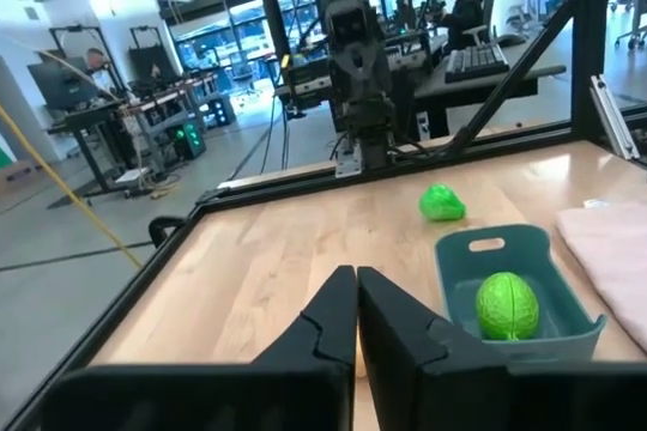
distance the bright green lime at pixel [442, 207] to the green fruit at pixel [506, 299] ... 22.8 cm
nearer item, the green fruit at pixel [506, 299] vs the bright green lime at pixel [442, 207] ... The green fruit
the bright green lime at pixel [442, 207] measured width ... 5.5 cm
